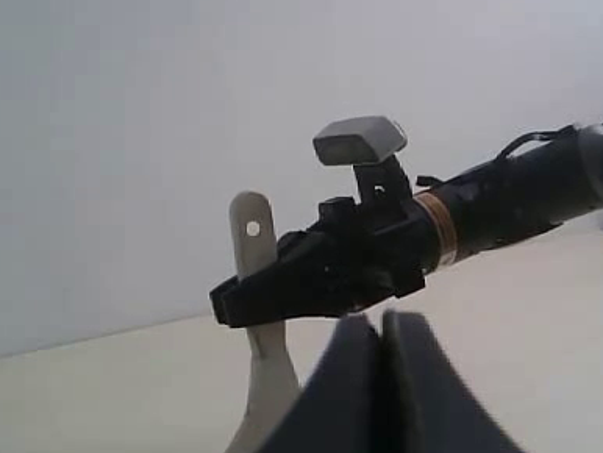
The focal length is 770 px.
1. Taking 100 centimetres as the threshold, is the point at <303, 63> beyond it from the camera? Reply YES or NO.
NO
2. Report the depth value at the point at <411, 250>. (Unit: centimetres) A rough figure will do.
44
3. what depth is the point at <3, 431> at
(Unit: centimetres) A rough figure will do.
61
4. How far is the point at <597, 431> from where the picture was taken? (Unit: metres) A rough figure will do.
0.60
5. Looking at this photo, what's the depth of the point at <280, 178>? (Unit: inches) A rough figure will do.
32
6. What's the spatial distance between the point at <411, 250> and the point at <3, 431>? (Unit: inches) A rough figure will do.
14
